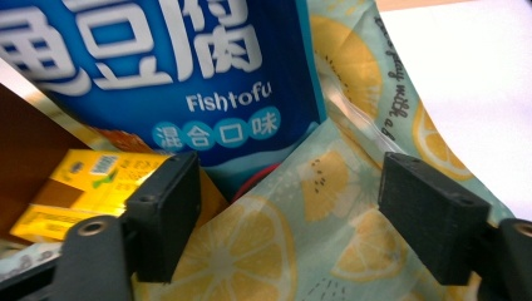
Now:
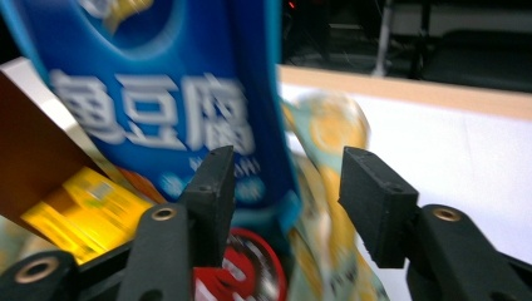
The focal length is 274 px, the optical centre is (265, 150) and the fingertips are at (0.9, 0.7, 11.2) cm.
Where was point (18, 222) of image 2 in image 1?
[8, 239]
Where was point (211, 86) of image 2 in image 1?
out of view
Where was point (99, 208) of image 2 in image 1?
[110, 182]
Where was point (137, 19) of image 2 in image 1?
out of view
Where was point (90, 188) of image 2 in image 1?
[89, 167]
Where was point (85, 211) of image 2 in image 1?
[92, 192]
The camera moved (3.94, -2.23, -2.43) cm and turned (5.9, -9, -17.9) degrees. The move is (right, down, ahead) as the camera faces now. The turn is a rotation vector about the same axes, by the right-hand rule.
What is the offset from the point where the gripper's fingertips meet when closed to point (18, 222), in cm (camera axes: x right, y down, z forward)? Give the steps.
Same point in image 1: (8, 239)
Lens distortion: small
With the camera's turn undone = (8, 239) rotated by (-5.9, 9, 17.9) degrees = (58, 188)
Parallax in x = 58 − 18 = 40 px
Pixels from centre = 58 − 265 = -207 px
Depth = (focal length × move right − pixels from centre × move ahead) ÷ parallax = (274 × 3.94 − (-207) × (-2.43)) ÷ 40 = (1079.56 − 503.01) ÷ 40 = 576.55 ÷ 40 = 14.4 cm
Right of the camera ≈ -13.1 cm
Down from the camera ≈ 3.9 cm
From the fingertips = (right, down, depth) − fingertips = (-13.1, 3.9, 14.4) − (0.9, 0.7, 11.2) = (-14.0, 3.2, 3.2) cm
If I closed now, would that point be between the fingertips? no
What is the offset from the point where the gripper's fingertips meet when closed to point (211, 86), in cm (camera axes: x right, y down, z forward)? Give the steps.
Same point in image 1: out of view, so can't triangulate
Depth by eye ≈ 13.1 cm
Right of the camera = (x − centre x) × depth ÷ focal length = (211 − 265) × 13.1 ÷ 274 = -2.6 cm
Down from the camera = (y − centre y) × depth ÷ focal length = (86 − 150) × 13.1 ÷ 274 = -3.1 cm
From the fingertips = (right, down, depth) − fingertips = (-2.6, -3.1, 13.1) − (0.9, 0.7, 11.2) = (-3.5, -3.8, 1.9) cm
If I closed now, would that point be between the fingertips? no
